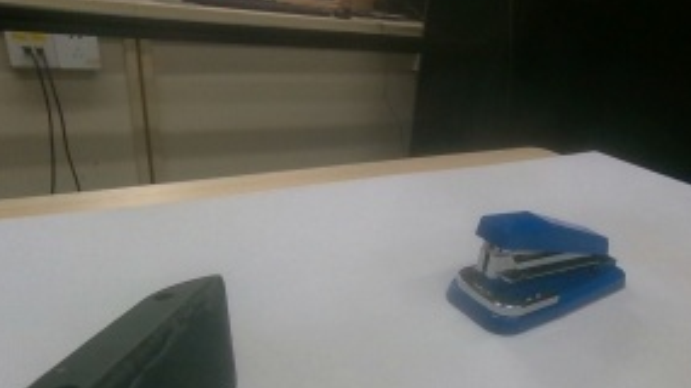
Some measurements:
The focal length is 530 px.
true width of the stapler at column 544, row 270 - 7 centimeters
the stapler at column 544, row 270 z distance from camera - 33 centimeters
